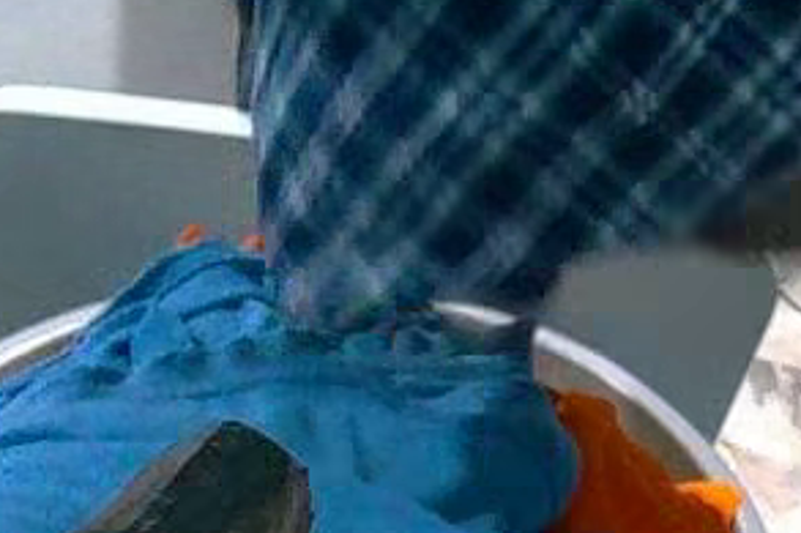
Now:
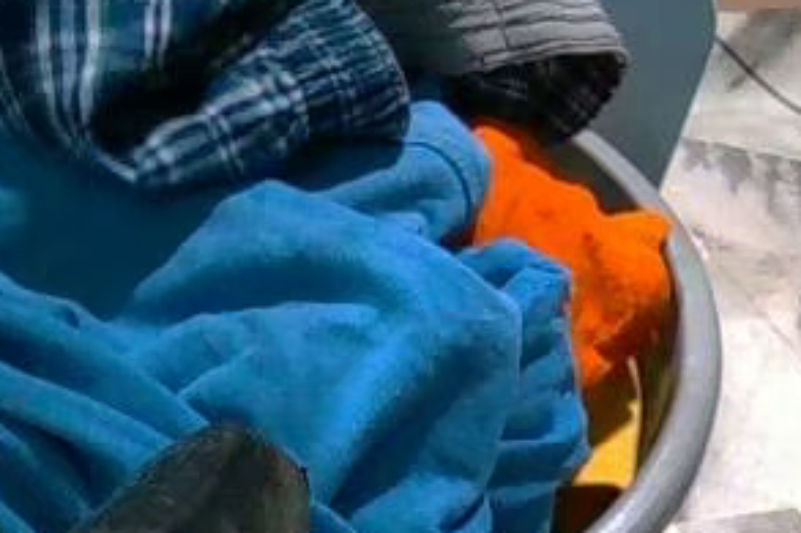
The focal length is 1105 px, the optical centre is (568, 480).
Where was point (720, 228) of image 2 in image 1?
[747, 440]
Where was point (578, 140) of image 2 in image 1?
[643, 407]
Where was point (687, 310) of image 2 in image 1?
out of view
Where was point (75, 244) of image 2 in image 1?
out of view
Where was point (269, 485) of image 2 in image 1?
on the gripper
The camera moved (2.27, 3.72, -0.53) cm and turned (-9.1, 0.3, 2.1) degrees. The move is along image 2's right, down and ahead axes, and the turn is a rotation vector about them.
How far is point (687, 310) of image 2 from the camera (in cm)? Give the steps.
Same point in image 1: out of view, so can't triangulate
Estimated depth ≈ 39.8 cm
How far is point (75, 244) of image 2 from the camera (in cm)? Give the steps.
Same point in image 1: out of view, so can't triangulate
Estimated depth ≈ 27.8 cm
